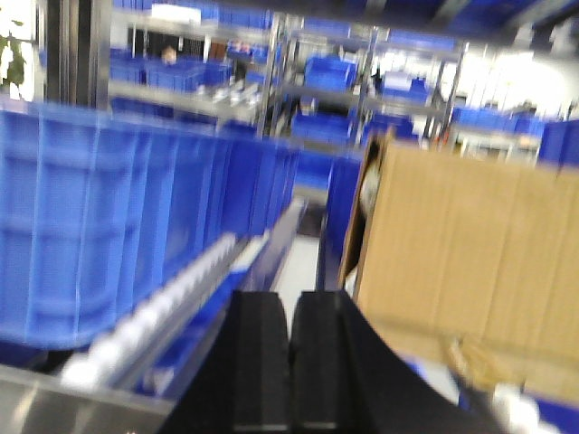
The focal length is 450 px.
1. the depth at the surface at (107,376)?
32.1 cm
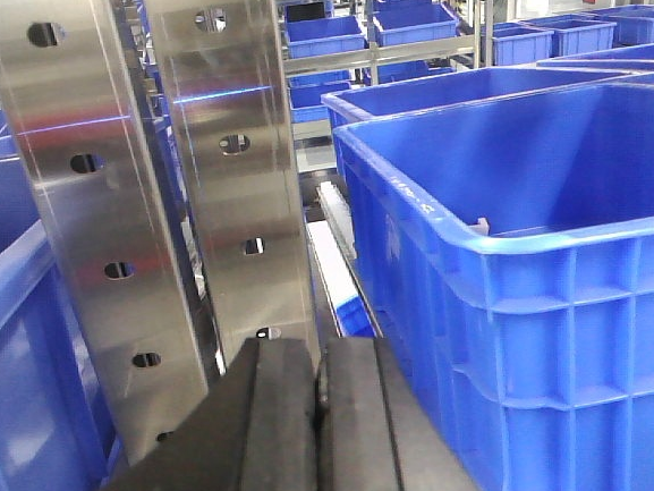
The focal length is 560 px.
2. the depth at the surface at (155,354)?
26.9 cm
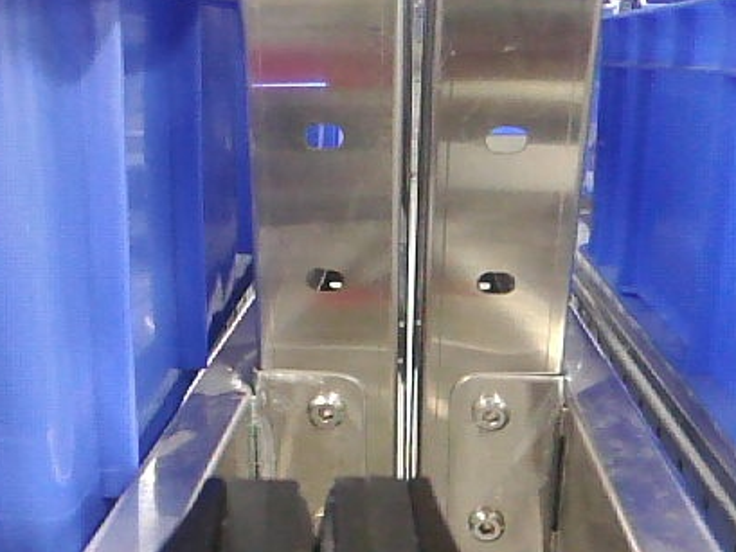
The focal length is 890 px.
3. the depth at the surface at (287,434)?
32.7 cm
